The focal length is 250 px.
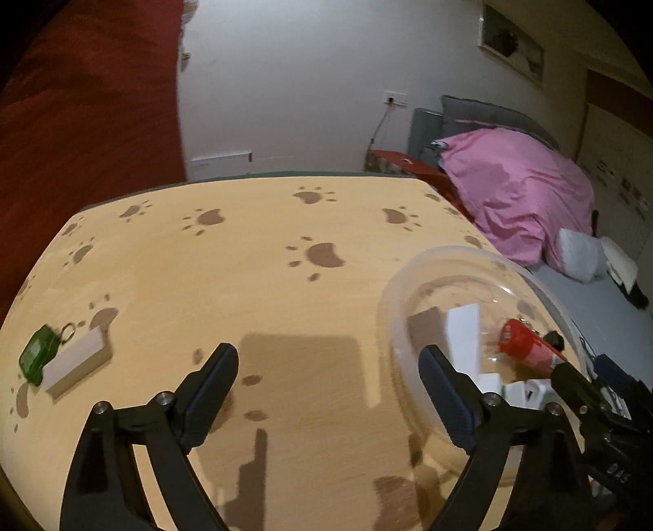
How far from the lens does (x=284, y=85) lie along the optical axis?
1162mm

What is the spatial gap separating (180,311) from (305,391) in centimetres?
13.0

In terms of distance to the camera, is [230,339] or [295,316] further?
[295,316]

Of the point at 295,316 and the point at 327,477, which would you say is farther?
the point at 295,316

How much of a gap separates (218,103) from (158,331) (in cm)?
153.3

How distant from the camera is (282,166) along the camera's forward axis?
4.972 feet

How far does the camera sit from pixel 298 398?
15.5 cm

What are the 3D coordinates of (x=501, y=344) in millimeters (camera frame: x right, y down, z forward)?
(148, 57, 172)

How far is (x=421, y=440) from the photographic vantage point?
0.445 feet

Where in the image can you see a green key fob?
[39,353]

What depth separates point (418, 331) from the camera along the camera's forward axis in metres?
0.185

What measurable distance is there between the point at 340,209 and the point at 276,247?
0.122 m

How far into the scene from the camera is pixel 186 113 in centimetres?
111.1

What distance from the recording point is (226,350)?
10.0 cm

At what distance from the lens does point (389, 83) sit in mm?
1255

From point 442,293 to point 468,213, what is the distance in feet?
3.969

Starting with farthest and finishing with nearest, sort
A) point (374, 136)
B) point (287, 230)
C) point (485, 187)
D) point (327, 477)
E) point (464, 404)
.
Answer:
point (374, 136) > point (485, 187) > point (287, 230) > point (327, 477) > point (464, 404)

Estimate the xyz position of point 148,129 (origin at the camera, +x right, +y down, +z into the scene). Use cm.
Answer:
(-74.9, -62.1, 71.7)
